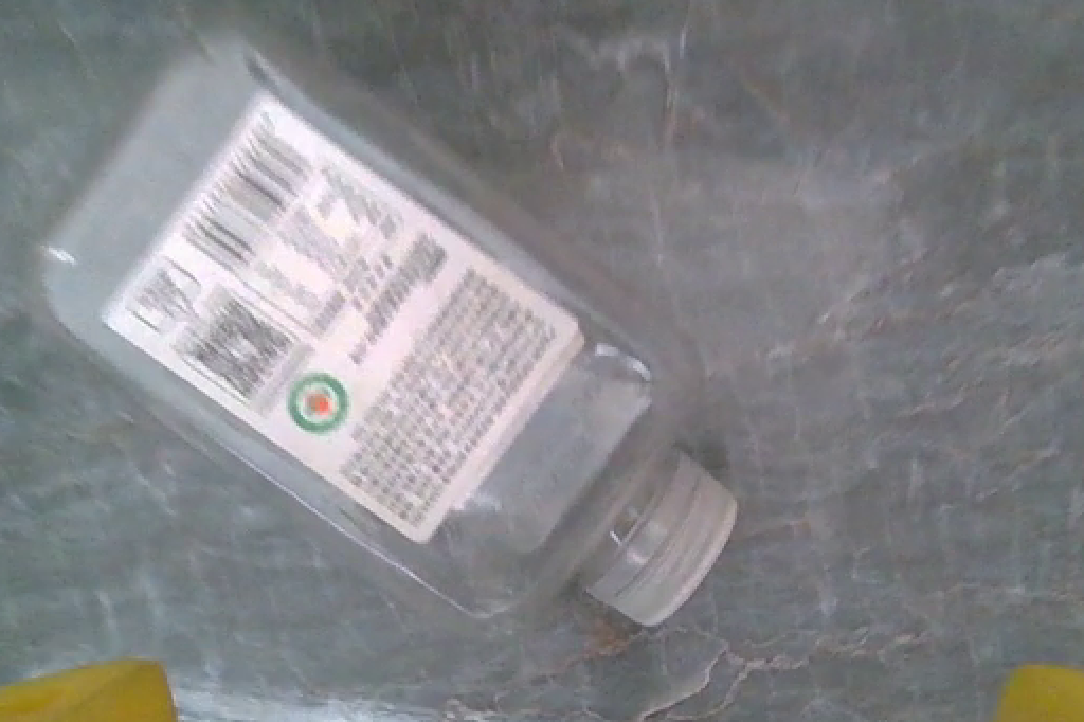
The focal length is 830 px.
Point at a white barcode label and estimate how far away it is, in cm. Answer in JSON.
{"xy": [303, 291], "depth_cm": 17.8}
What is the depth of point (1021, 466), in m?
0.233
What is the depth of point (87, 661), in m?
0.231
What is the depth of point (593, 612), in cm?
23.3
